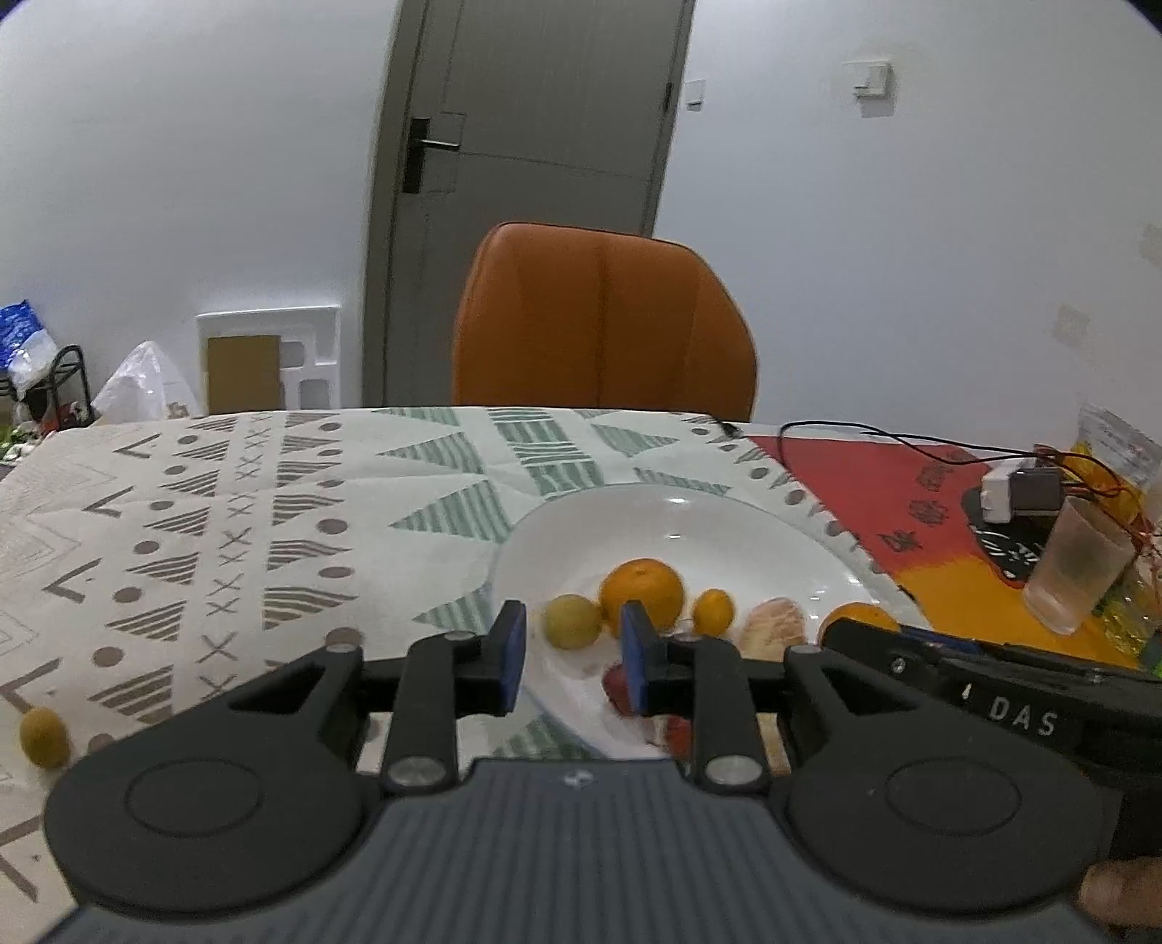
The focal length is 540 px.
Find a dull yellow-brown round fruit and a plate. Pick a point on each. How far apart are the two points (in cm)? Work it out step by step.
Dull yellow-brown round fruit: at (571, 617), depth: about 24.1 cm
Plate: at (732, 545), depth: about 31.6 cm
Offset across the image: about 9.9 cm
Depth offset = 31.6 - 24.1 = 7.5 cm
Total distance = sqrt(offset across the image^2 + depth offset^2) = sqrt(9.9^2 + 7.5^2) = 12.4 cm
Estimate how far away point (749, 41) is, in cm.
103.0
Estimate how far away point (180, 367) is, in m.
1.32
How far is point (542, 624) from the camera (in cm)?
24.3
